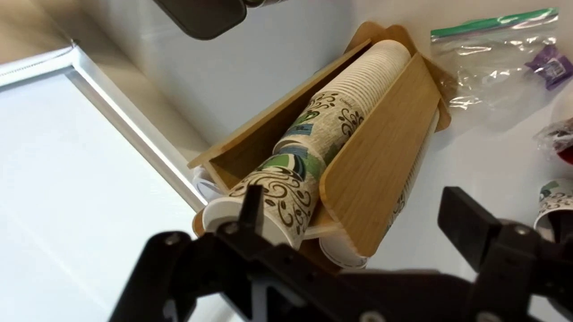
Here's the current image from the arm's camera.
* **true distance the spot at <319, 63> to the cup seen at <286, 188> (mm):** 521
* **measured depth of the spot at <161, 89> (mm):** 1038
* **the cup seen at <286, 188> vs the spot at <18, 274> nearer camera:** cup seen at <286, 188>
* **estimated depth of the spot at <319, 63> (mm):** 726
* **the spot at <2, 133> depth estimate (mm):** 835
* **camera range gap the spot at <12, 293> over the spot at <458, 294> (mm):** 633
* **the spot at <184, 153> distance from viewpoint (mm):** 975
